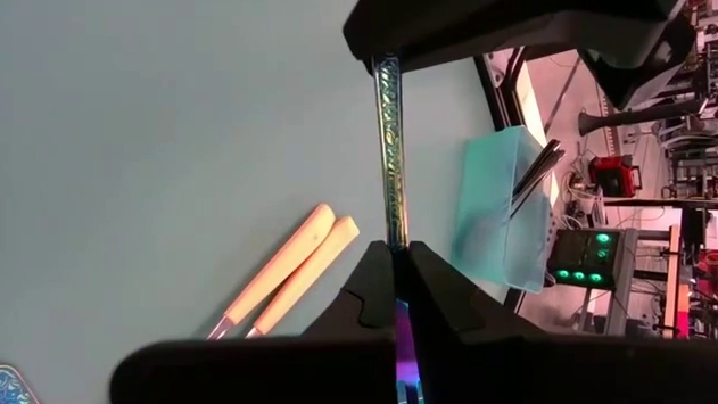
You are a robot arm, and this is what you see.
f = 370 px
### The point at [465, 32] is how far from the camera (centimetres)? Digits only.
10.2

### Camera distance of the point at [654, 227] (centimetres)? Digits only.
332.8

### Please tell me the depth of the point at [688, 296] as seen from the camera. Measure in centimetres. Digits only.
267.6

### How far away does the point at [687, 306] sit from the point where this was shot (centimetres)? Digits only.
262.2

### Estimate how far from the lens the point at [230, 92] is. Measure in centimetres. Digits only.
23.9

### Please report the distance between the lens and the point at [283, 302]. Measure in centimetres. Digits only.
25.7

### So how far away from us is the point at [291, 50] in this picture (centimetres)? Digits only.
27.5

